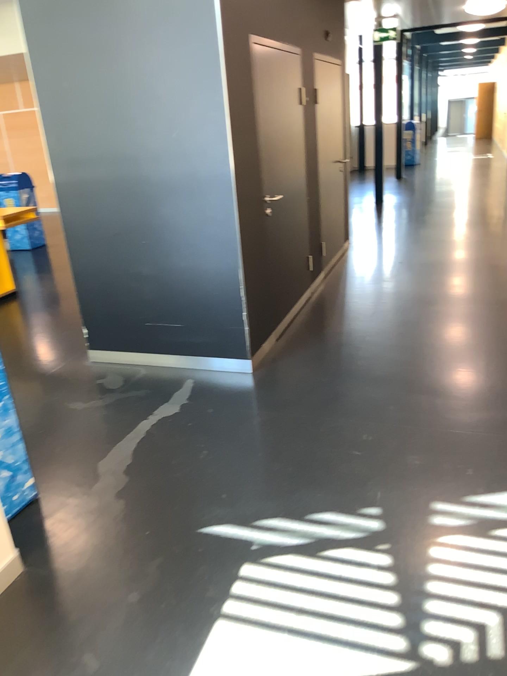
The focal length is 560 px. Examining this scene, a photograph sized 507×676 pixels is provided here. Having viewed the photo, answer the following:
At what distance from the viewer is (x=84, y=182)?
136 inches

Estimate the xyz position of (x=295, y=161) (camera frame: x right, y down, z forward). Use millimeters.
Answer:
(372, -1452, 4797)

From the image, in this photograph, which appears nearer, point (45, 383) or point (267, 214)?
point (45, 383)

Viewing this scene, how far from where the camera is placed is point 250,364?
3.70 meters

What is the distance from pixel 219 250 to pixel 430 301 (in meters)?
2.05

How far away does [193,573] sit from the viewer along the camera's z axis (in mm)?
2045

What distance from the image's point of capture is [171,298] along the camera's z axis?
3555 millimetres

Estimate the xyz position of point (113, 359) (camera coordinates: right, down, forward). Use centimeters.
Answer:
(-96, 20, 386)

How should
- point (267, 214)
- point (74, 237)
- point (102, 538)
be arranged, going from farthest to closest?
point (267, 214)
point (74, 237)
point (102, 538)

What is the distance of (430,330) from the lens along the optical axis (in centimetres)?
401

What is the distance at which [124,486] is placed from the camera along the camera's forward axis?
2.58 m

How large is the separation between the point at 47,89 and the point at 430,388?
2.84 m

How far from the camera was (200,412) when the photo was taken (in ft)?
10.5

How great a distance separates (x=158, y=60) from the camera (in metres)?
3.04

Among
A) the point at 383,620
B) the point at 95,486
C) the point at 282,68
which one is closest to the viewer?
the point at 383,620

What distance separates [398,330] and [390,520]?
80.7 inches

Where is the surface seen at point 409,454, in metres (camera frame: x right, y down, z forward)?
(0.74, 0.58, 2.63)

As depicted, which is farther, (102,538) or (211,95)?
(211,95)

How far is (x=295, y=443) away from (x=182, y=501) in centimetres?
67

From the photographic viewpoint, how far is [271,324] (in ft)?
13.9

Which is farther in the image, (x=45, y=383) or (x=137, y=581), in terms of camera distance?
(x=45, y=383)

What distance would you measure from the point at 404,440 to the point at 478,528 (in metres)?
0.65

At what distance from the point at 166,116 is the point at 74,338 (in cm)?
205
